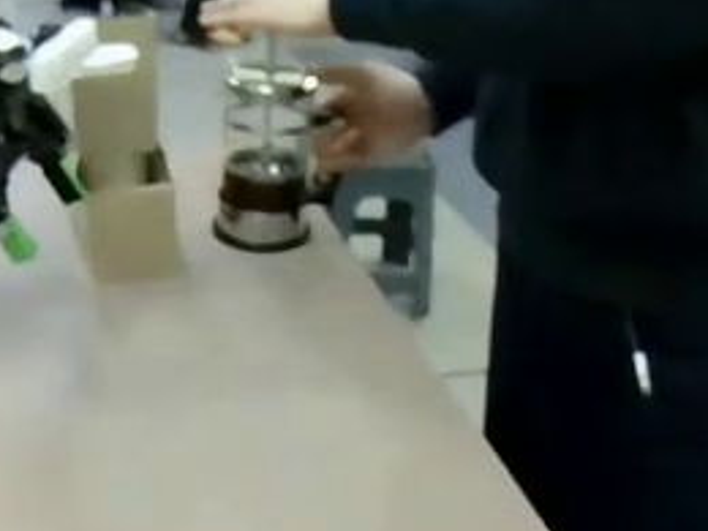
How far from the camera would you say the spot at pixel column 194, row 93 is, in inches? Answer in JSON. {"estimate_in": 161.6}
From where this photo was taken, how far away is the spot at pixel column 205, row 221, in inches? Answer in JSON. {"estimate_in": 39.7}
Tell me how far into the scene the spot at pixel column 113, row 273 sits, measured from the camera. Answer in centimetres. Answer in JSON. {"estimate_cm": 89.8}
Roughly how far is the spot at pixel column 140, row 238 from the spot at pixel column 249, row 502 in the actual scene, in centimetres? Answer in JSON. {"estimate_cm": 33.2}
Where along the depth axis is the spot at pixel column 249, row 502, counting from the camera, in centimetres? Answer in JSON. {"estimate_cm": 64.8}
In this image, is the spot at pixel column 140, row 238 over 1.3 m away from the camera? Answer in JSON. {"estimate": false}
